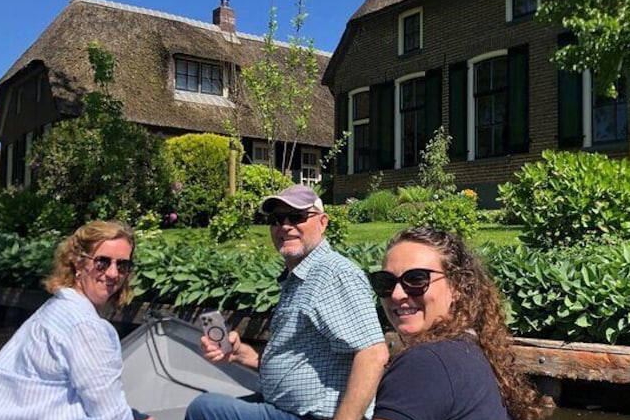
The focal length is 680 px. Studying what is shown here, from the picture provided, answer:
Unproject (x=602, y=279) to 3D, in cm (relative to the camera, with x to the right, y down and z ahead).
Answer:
(236, 57, 547)

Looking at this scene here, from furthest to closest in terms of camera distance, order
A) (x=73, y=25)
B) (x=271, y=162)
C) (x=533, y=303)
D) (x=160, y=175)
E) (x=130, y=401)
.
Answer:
(x=73, y=25), (x=160, y=175), (x=271, y=162), (x=533, y=303), (x=130, y=401)

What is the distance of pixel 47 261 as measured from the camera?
35.9ft

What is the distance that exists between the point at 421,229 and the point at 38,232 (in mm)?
13897

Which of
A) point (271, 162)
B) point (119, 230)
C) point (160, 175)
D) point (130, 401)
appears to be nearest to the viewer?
point (119, 230)

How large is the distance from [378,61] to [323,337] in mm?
17527

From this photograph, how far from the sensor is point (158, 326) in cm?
459

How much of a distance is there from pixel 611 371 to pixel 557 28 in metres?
10.9

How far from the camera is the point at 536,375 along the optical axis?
18.1 feet

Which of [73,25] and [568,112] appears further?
[73,25]

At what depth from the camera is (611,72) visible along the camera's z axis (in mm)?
10591

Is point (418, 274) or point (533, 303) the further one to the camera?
point (533, 303)

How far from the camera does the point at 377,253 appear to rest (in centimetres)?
750

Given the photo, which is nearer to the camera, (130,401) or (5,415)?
(5,415)

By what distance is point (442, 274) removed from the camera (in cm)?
191

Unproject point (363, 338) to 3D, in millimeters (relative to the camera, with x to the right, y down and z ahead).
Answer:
(185, 488, 2570)

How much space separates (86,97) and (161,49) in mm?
12951

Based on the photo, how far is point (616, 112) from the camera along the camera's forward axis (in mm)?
13100

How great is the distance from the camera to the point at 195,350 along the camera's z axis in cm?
458

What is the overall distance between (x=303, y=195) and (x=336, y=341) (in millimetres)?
790

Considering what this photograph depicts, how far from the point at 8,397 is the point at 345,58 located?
19.3m

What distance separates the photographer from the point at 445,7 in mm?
17423

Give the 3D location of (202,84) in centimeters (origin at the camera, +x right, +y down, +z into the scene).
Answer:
(-438, -490, 2707)
